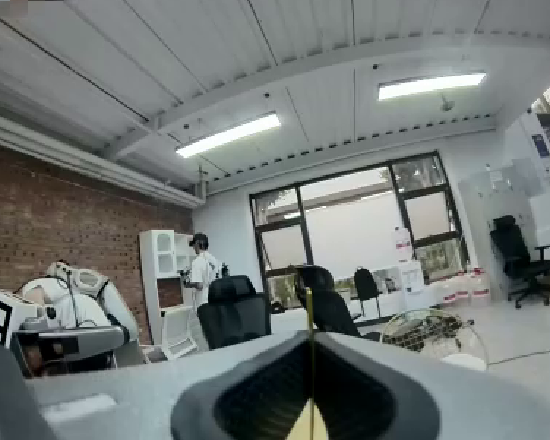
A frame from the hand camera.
Depth of the point at (x=464, y=271) from the viewer? No need to be exact. 10 feet
Say the depth of the point at (x=132, y=298). No need to be exact. 9 feet
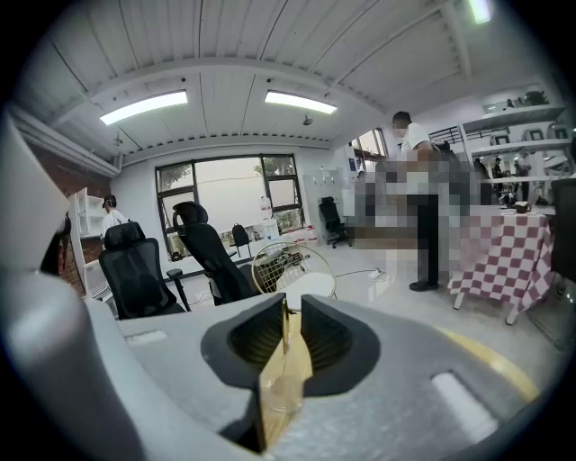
Depth of the point at (x=335, y=180) from the viewer? No need to be exact. 12 feet
Say the depth of the point at (x=193, y=159). No need to be exact. 9 feet
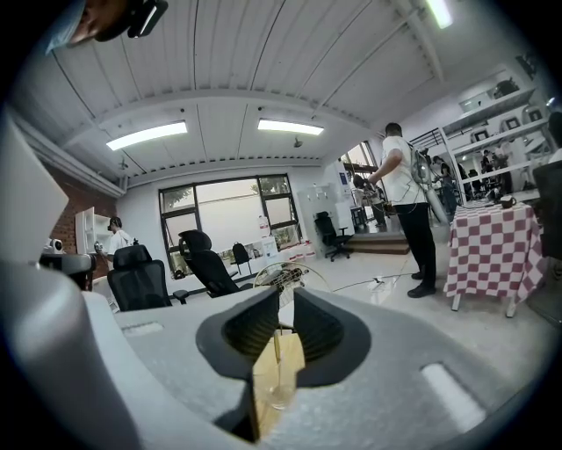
Depth of the point at (x=367, y=214) from the viewer? No need to be exact. 18 feet
Say the depth of the point at (x=379, y=253). No need to be exact. 8 feet
